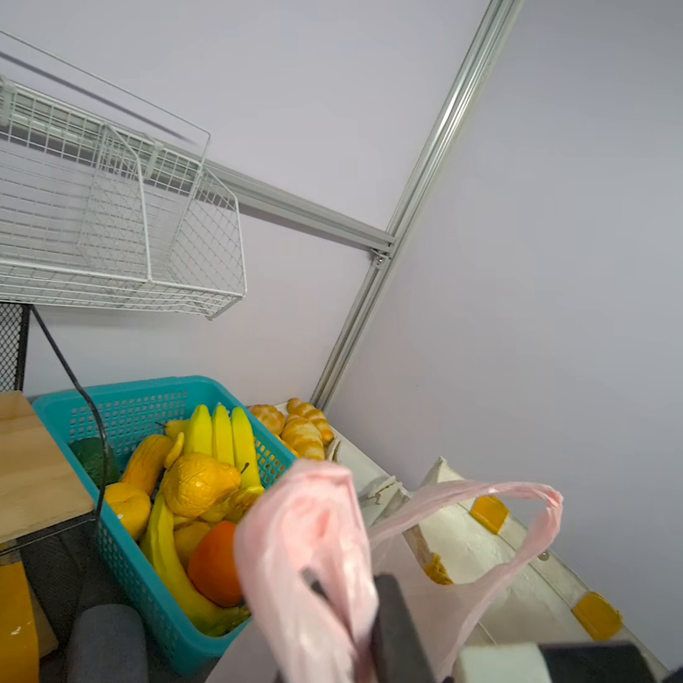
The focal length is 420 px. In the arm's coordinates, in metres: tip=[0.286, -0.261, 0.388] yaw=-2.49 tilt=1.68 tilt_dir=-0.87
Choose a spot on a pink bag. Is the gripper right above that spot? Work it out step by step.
Pink bag: at (307, 638)
Spot straight below the gripper: (341, 606)
Gap right in the image ≈ -0.012 m
Gap up in the image ≈ -0.021 m
Image right, in the arm's axes = (cos(yaw), sin(yaw)) = (cos(-2.49), sin(-2.49)) = (-0.795, -0.606)
Image up, in the arm's axes = (-sin(yaw), cos(yaw)) = (0.606, -0.795)
Move = gap right × image right + gap up × image up = -0.012 × (-0.795, -0.606) + (-0.021) × (0.606, -0.795) = (-0.003, 0.024) m
Target = tip + move = (0.286, -0.261) + (-0.003, 0.024) = (0.283, -0.237) m
Length of the move = √((-0.003)² + 0.024²) = 0.024 m
Lined up (within 0.02 m)? 0.024 ≥ 0.02, so no
